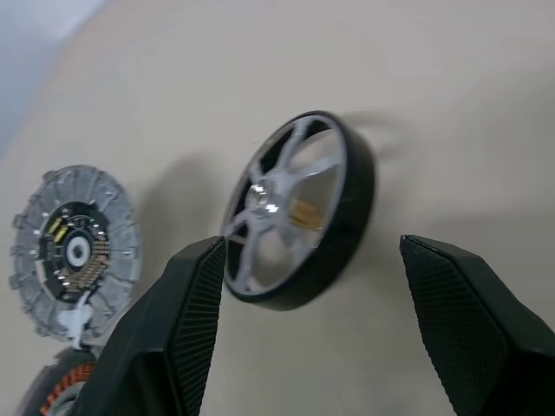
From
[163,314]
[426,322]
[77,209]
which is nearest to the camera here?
[163,314]

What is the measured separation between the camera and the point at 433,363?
82mm

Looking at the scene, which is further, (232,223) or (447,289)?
(232,223)

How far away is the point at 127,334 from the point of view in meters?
0.060

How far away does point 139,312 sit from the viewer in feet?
0.211

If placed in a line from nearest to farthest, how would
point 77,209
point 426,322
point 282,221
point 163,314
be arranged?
point 163,314 < point 426,322 < point 282,221 < point 77,209

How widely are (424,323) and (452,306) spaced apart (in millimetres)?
16

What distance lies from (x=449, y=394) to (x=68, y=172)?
7.52 inches

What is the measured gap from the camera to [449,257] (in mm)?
78

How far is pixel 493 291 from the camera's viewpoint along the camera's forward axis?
0.067 metres

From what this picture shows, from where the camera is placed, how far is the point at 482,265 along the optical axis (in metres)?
0.074

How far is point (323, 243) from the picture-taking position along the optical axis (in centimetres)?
10.1

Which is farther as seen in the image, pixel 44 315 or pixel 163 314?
pixel 44 315

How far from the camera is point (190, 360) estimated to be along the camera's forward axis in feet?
0.215

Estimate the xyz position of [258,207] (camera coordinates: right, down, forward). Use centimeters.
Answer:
(-0.6, 0.0, 13.7)

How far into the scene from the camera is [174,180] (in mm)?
212

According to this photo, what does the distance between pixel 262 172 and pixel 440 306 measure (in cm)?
8.7

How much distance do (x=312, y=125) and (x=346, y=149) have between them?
0.029 meters

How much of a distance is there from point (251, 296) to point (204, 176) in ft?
0.339

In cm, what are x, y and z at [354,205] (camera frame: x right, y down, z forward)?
(2.4, -0.1, 10.6)

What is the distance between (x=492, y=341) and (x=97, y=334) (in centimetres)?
16.3

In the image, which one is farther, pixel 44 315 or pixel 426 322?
pixel 44 315

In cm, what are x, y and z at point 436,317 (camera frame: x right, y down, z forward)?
(3.8, 2.6, 8.1)
